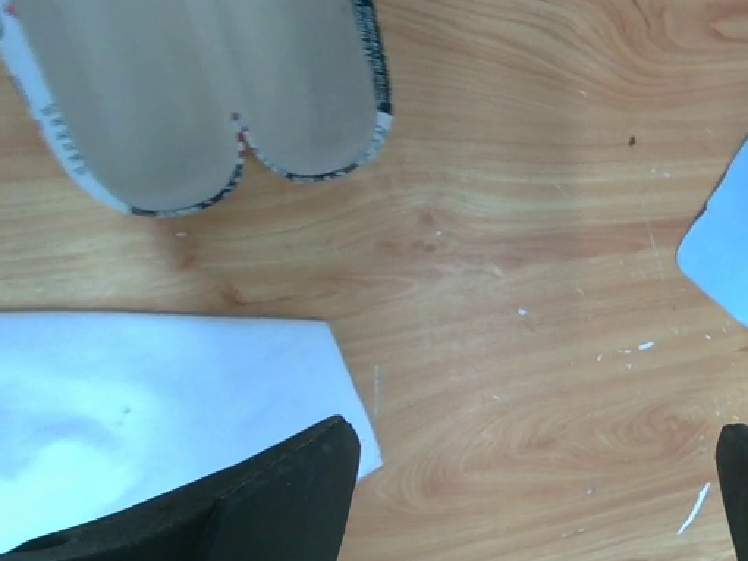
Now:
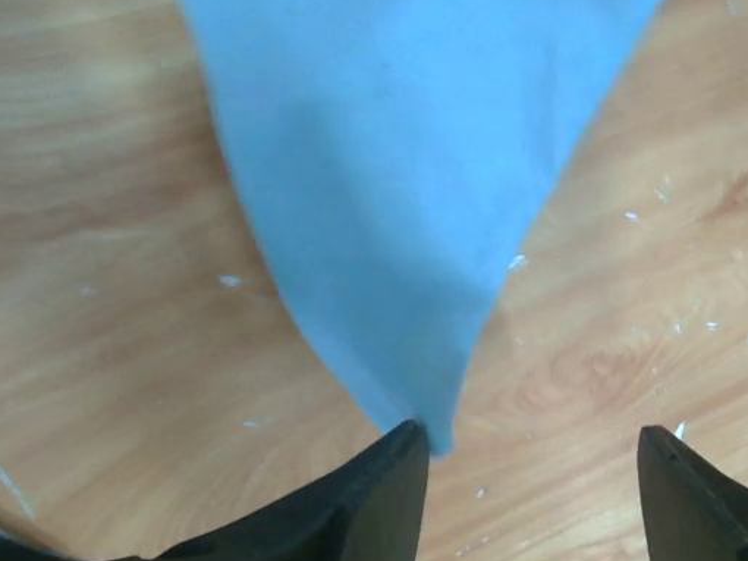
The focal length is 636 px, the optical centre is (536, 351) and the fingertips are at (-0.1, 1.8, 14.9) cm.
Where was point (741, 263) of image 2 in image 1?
out of view
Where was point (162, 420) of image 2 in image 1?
[458, 380]
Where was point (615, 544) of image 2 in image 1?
out of view
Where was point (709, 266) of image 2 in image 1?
[740, 379]
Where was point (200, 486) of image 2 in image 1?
[457, 428]
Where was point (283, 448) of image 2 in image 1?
[505, 419]
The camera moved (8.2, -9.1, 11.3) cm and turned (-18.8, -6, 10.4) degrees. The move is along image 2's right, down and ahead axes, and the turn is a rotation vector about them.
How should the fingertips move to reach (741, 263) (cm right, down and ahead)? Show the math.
In image 1: out of view, so can't triangulate
Depth by eye ≈ 20.7 cm
Right of the camera = (x - centre x) × depth / focal length = (741 - 536) × 20.7 / 636 = 6.7 cm
Down from the camera = (y - centre y) × depth / focal length = (263 - 351) × 20.7 / 636 = -2.9 cm
Offset = (right, down, depth) - fingertips = (6.7, -2.9, 20.7) - (-0.1, 1.8, 14.9) = (6.8, -4.7, 5.8) cm
Between the fingers? no
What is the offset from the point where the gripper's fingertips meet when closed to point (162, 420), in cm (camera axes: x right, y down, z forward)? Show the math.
In image 1: (458, 380)
Lens distortion: small
Corrected for the turn = (458, 380) rotated by (18.8, 6, -10.4) degrees = (511, 176)
Shift in x = 511 - 162 = 349 px
Pixels from centre = 511 - 536 = -25 px
Depth = (focal length × move right - pixels from centre × move ahead) / shift = (636 × 8.2 - (-25) × 11.3) / 349 = (5215.2 - (-282.5)) / 349 = 5497.7 / 349 = 15.8 cm
Right of the camera = (x - centre x) × depth / focal length = (162 - 536) × 15.8 / 636 = -9.3 cm
Down from the camera = (y - centre y) × depth / focal length = (420 - 351) × 15.8 / 636 = 1.7 cm
Offset = (right, down, depth) - fingertips = (-9.3, 1.7, 15.8) - (-0.1, 1.8, 14.9) = (-9.2, -0.1, 0.9) cm
Between the fingers? no
